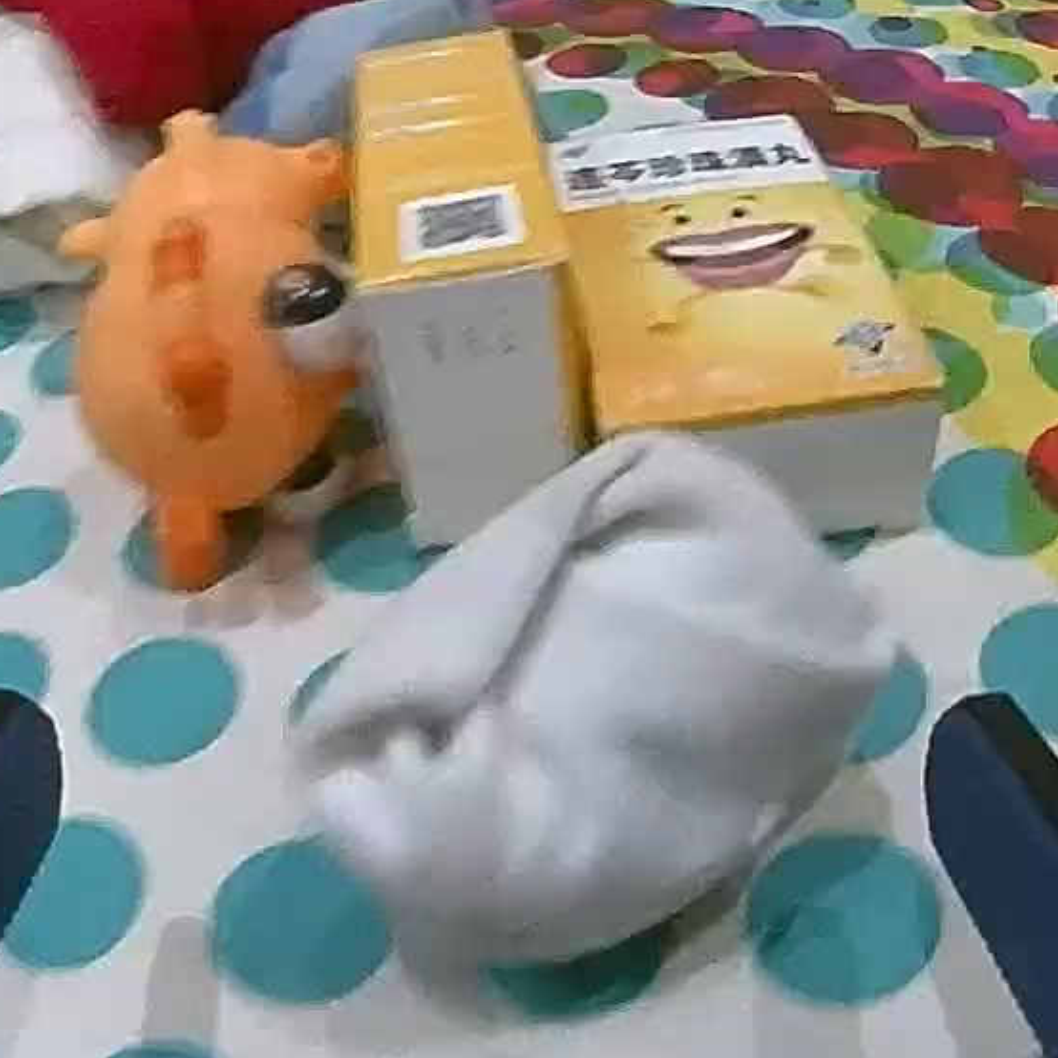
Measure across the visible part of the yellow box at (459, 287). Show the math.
Real size ≈ 2.8 cm
Endpoints: (357, 299), (562, 277)
Size in pixels = √((562 - 357)² + (299 - 277)²) = 206 px
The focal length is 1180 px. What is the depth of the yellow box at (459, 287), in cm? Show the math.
Depth = focal length · real size / size in pixels = 1180 · 2.8 / 206 = 16.0 cm
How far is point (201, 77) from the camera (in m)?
0.258
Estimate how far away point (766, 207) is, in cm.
19.8
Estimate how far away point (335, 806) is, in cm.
11.0
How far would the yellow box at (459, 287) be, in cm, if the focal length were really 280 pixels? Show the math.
Depth = focal length · real size / size in pixels = 280 · 2.8 / 206 = 3.8 cm
